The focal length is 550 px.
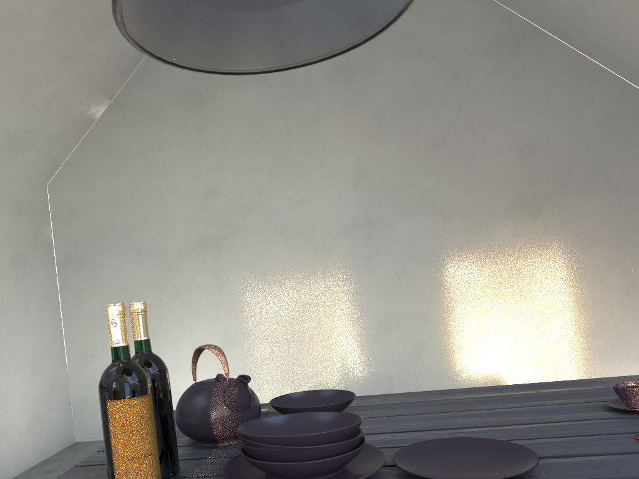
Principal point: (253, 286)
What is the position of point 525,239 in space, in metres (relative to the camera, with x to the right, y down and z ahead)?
(2.16, -0.37, 4.32)

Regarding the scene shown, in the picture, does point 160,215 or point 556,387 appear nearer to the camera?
point 556,387

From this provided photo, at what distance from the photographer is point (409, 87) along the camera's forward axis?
4.47 meters

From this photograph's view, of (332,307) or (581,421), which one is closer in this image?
(581,421)

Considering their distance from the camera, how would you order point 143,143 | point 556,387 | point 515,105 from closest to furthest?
1. point 556,387
2. point 515,105
3. point 143,143

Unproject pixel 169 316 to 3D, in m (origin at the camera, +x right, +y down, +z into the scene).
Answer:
(-0.73, 0.27, 4.81)

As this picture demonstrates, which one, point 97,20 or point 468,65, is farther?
point 468,65

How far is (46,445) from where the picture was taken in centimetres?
449

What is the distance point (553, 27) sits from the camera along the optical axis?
4188mm

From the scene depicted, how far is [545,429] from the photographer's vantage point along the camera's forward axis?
1119 mm

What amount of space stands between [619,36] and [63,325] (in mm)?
4947

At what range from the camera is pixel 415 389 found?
14.6 ft

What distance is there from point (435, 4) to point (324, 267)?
2319mm

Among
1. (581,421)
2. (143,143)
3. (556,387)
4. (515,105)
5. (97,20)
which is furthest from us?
(143,143)

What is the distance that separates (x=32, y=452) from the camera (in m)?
4.30

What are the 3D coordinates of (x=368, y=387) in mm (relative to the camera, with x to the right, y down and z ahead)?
(955, 841, 4519)

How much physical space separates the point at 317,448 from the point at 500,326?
3.94 m

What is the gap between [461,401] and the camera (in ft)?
4.70

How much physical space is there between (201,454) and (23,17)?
3367 millimetres

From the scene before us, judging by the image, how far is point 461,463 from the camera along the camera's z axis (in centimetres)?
93

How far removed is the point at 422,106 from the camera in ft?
14.6

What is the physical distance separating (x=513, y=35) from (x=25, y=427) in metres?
4.95

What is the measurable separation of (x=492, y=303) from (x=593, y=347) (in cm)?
81
